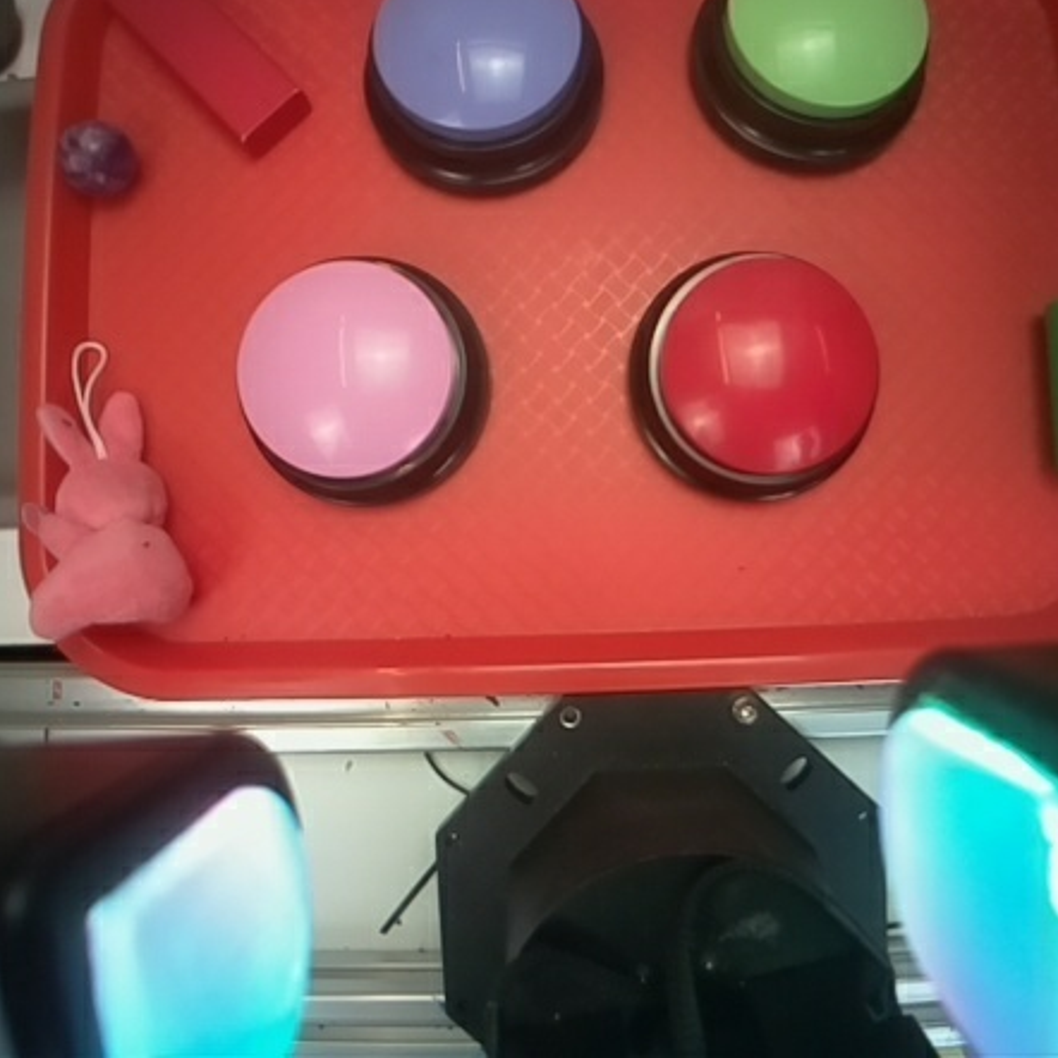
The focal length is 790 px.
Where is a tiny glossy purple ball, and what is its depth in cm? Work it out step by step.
Position in the image: (96, 154)
Edge pixels: (61, 159), (137, 159)
Span in pixels = 137 − 61 = 76 px
True span ≈ 2.5 cm
Distance from the camera = focal length × true span / span in pixels = 790 × 2.5 / 76 = 26.0 cm
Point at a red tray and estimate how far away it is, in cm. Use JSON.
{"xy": [568, 568], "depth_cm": 28.3}
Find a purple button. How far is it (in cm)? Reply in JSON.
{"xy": [482, 49], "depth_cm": 25.5}
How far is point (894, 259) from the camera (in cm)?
29.2
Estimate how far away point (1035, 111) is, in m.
0.297
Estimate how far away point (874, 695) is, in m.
0.284
